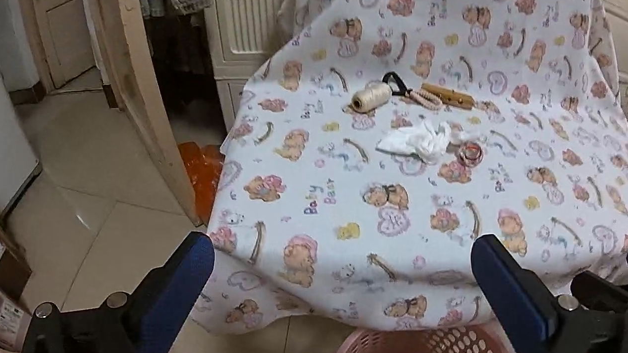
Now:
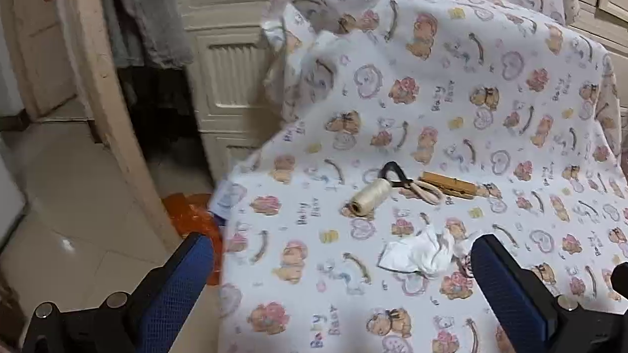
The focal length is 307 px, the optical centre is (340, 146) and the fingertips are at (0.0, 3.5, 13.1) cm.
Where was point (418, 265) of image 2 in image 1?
[416, 147]
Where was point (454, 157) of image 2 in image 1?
[452, 73]
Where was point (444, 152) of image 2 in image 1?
[442, 68]
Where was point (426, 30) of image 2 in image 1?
out of view
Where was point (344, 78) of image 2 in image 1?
out of view
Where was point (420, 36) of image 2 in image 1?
out of view
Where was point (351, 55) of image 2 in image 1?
out of view
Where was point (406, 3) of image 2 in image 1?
out of view
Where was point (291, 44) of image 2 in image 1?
out of view
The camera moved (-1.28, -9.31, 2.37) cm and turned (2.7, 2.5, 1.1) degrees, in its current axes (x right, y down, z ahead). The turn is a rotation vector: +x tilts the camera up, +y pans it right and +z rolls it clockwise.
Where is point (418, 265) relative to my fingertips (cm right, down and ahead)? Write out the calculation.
In image 1: (416, 147)
Lens distortion: too large to triangulate
Depth by eye ≈ 25.0 cm
Right of the camera ≈ 6.9 cm
Down from the camera ≈ 10.5 cm
Offset = (right, down, depth) − fingertips = (6.9, 10.5, 25.0) − (0.0, 3.5, 13.1) = (6.9, 7.0, 11.9) cm
Between the fingers? no
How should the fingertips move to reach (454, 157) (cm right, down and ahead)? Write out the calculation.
In image 1: (452, 73)
Lens distortion: too large to triangulate
Depth by eye ≈ 35.8 cm
Right of the camera ≈ 14.1 cm
Down from the camera ≈ 1.3 cm
Offset = (right, down, depth) − fingertips = (14.1, 1.3, 35.8) − (0.0, 3.5, 13.1) = (14.1, -2.2, 22.7) cm
Between the fingers? no
